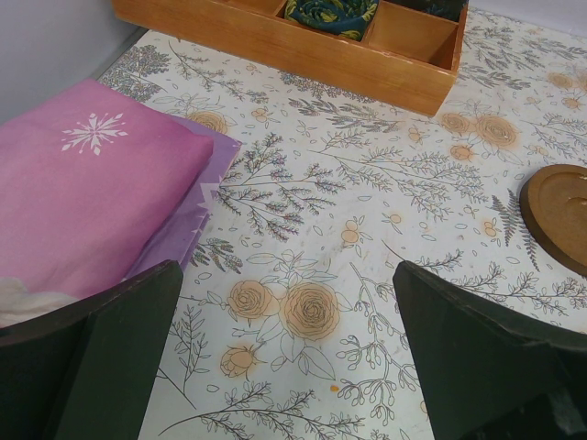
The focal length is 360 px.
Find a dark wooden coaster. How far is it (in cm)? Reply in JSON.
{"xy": [553, 197], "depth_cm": 29.9}
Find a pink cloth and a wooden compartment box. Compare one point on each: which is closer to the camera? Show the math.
Pink cloth: at (96, 167), depth: about 21.7 cm
Wooden compartment box: at (404, 61), depth: about 31.0 cm
Comparison: 21.7 < 31.0
Closer: pink cloth
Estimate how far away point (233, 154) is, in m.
0.277
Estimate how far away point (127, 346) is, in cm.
10.4
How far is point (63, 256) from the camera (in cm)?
19.6
